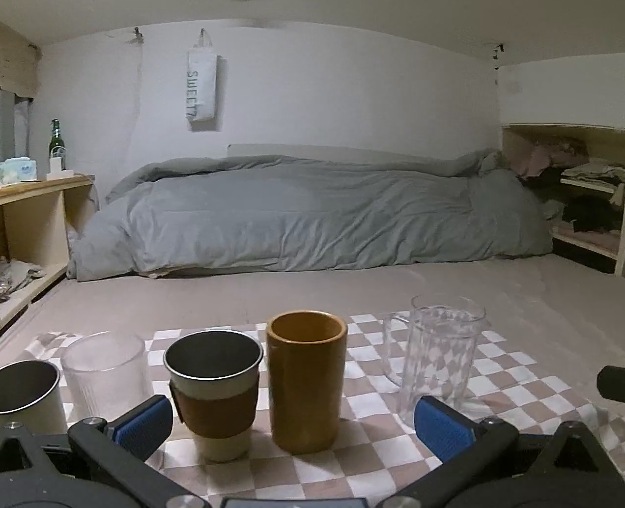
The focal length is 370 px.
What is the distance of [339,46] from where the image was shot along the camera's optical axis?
1.429 metres

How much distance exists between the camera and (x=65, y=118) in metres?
1.198

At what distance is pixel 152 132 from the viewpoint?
132.3cm

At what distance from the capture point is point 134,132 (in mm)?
1300

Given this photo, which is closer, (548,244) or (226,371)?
(226,371)

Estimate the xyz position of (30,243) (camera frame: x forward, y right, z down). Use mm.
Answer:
(966, -936, -75)

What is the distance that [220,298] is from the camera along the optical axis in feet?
2.944

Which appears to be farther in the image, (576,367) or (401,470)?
(576,367)

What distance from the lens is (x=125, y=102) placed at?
1.261 metres

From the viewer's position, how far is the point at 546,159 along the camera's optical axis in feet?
4.922

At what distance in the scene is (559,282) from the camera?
1.065 metres

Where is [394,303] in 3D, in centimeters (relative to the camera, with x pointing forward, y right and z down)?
(89.7, 20.5, 12.1)

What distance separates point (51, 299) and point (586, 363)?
127.1cm

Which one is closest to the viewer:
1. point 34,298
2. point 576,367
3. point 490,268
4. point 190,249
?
point 576,367

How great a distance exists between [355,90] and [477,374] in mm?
1376

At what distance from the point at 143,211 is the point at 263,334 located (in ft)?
2.405

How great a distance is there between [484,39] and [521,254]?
98.0 centimetres

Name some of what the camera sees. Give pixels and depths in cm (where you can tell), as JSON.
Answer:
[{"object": "open closet", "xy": [584, 199], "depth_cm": 142.2}, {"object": "clear glass mug", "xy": [439, 355]}, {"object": "frosted stemmed glass", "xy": [105, 376]}, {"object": "grey duvet", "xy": [319, 219], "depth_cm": 119.7}, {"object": "brown sleeve", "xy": [217, 416], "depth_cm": 26.5}, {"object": "brown wooden cup", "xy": [306, 379], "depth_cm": 28.7}]
